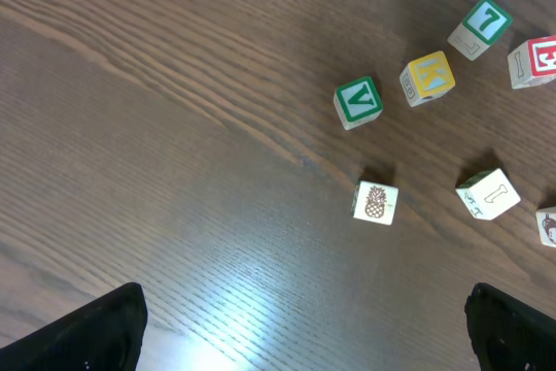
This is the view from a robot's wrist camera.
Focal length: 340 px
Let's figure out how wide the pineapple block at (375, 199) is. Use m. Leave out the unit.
0.031
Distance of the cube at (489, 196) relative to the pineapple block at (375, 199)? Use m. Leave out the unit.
0.088
